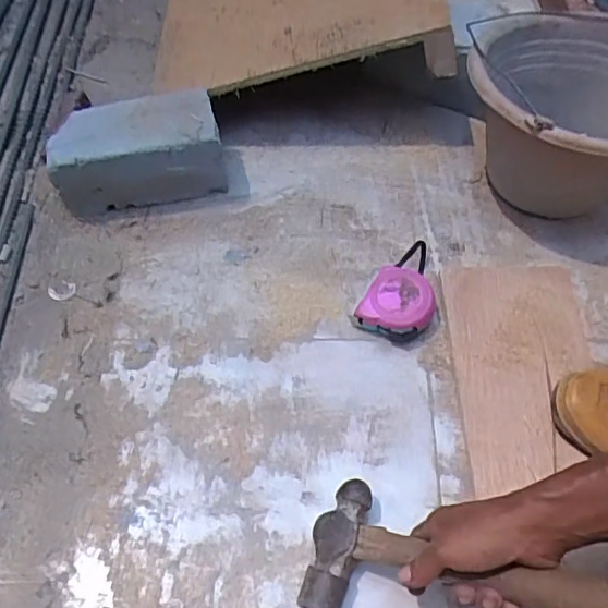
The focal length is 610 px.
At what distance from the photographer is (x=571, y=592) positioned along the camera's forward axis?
0.431 m

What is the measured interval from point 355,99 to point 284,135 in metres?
0.111

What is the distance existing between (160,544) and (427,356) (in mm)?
339

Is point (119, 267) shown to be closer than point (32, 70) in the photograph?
Yes

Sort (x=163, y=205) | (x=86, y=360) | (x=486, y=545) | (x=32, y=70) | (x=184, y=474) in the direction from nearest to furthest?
(x=486, y=545) → (x=184, y=474) → (x=86, y=360) → (x=163, y=205) → (x=32, y=70)

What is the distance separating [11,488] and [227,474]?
8.62 inches

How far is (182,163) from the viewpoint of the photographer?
776 mm

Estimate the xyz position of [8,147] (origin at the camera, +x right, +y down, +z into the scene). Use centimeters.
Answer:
(-43.6, -23.0, 89.7)

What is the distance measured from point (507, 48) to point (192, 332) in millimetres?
513

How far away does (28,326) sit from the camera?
72.3 cm

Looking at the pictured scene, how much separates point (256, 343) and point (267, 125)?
33.1cm

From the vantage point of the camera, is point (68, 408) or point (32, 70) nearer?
point (68, 408)

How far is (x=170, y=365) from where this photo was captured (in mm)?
691

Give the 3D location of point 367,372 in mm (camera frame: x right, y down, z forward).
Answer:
(71, 76, 678)

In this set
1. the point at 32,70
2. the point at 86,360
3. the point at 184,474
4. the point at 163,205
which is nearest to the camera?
the point at 184,474

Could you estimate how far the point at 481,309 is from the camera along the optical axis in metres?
0.701

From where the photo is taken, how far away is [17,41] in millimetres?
1050

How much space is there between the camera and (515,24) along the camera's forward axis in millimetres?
749

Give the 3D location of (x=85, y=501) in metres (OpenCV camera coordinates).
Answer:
(-0.219, 0.198, 0.610)

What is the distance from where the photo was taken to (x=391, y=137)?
861 mm

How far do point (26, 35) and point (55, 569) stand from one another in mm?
903

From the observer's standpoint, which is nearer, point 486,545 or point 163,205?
point 486,545

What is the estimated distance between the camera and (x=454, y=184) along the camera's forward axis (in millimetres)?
821
